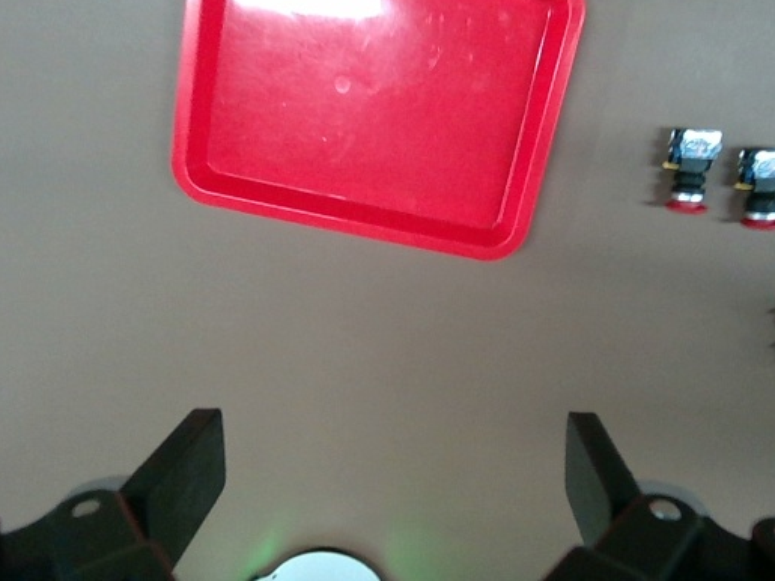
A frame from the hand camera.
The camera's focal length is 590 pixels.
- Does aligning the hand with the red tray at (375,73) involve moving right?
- no
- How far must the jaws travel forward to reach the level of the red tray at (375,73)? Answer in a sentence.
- The axial distance from the jaws to the red tray at (375,73) is 38.6 cm.
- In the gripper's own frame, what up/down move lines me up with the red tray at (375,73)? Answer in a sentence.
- The up/down move of the end effector in its own frame that lines it up with the red tray at (375,73) is 16.9 cm up.
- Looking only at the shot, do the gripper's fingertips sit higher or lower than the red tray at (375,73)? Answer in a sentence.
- In the shot, the gripper's fingertips appear lower than the red tray at (375,73).
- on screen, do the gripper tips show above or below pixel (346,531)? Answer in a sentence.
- The gripper tips appear above pixel (346,531) in the image.
